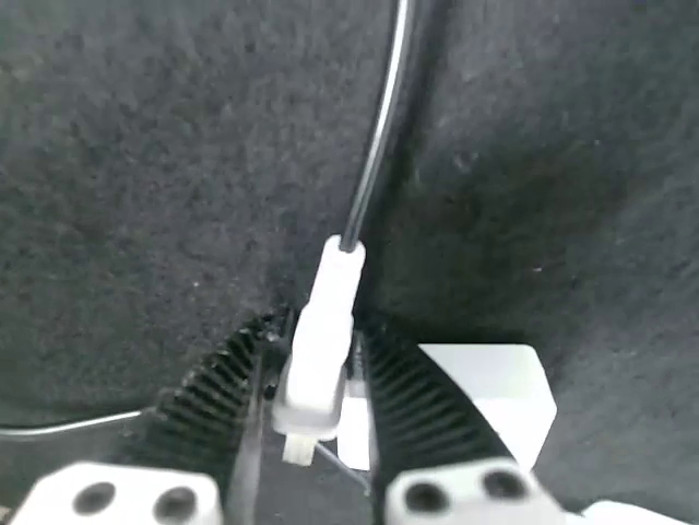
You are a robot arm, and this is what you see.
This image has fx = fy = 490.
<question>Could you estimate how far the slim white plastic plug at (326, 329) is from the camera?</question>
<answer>10.4cm</answer>
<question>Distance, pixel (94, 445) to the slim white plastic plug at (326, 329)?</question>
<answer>9.2cm</answer>
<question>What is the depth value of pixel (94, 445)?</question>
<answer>14.8cm</answer>
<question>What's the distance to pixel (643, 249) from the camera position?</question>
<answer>10.8cm</answer>
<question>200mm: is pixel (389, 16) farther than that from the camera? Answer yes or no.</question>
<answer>no</answer>
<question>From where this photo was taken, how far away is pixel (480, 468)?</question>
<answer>7.9cm</answer>
